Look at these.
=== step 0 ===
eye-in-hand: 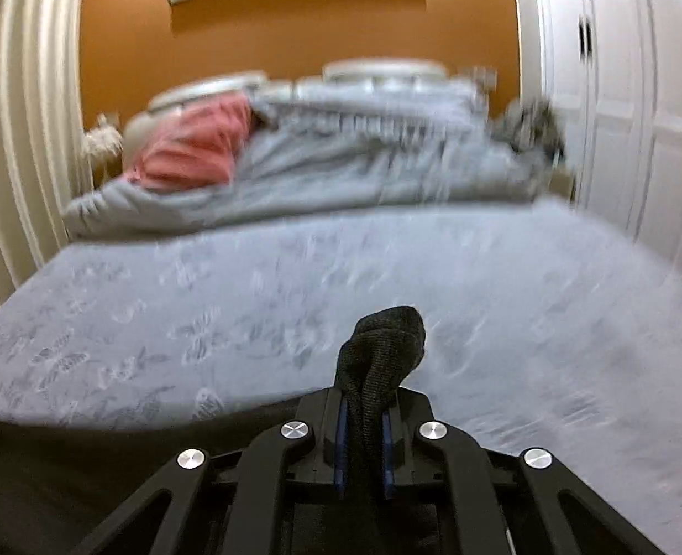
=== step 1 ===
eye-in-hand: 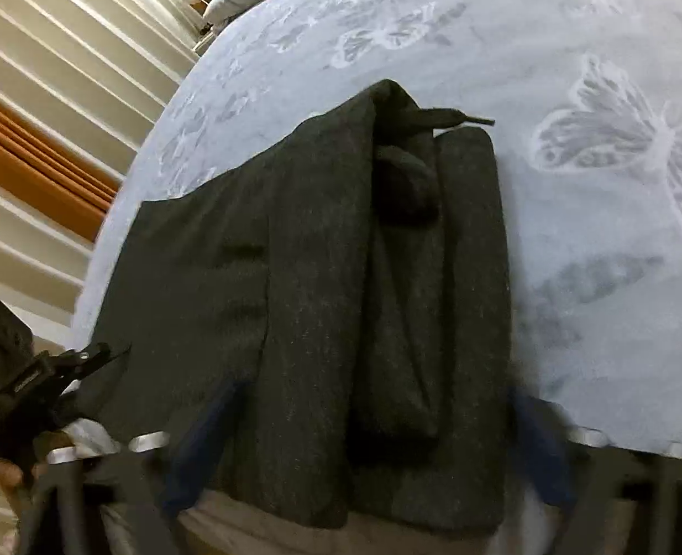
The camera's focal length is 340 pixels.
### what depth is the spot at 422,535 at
8.6 cm

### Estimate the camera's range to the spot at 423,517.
8.0 cm

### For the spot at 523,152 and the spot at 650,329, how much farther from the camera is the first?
5.0 cm

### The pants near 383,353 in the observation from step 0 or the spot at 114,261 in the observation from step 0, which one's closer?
The pants near 383,353 in the observation from step 0

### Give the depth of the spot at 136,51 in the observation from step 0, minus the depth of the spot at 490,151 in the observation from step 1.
124.8 cm

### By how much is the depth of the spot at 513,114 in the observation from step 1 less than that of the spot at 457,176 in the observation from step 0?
74.1 cm

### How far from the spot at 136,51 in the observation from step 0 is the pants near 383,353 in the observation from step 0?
221.2 cm

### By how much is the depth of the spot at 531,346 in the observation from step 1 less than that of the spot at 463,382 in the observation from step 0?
23.9 cm

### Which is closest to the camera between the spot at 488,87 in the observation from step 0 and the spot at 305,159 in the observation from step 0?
The spot at 305,159 in the observation from step 0

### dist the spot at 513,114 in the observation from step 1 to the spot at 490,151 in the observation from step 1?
3.3 cm

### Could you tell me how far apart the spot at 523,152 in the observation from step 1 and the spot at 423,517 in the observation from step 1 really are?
14.0 cm

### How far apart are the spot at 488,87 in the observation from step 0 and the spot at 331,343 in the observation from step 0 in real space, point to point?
177.0 cm

